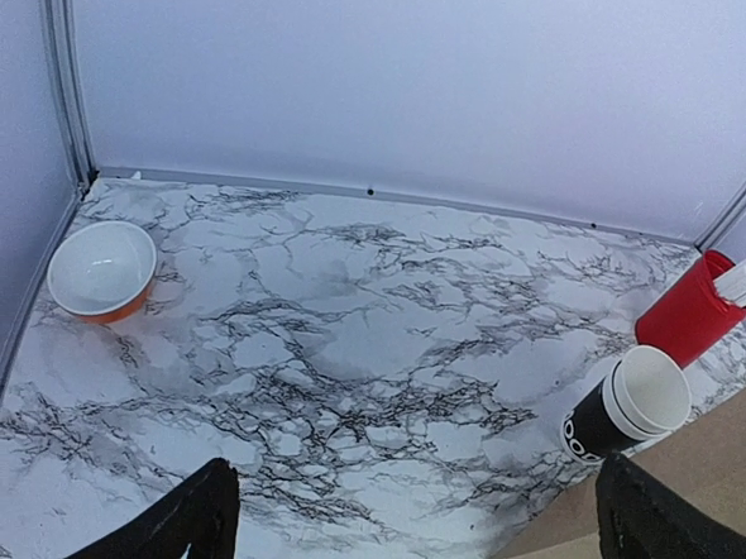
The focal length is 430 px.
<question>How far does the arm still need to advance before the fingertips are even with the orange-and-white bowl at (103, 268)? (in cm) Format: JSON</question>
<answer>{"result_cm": 26.6}</answer>
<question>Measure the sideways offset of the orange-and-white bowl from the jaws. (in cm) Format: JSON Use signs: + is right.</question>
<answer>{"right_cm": -32.3}</answer>
